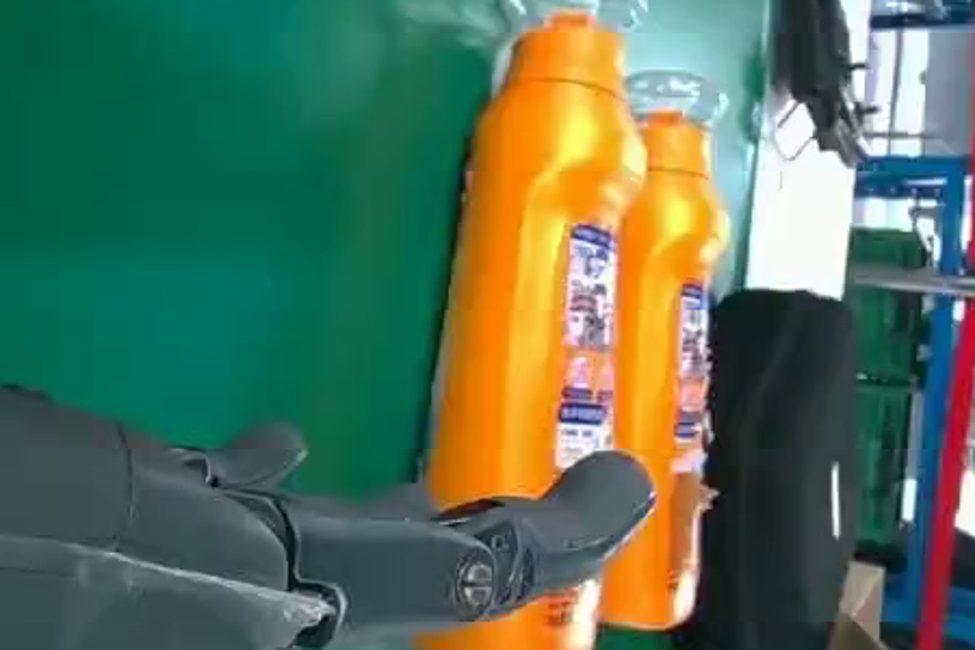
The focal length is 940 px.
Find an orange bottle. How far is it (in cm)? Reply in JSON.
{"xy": [674, 230], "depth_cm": 46.7}
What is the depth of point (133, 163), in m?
0.259
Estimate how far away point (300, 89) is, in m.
0.312
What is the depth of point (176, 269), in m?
0.276
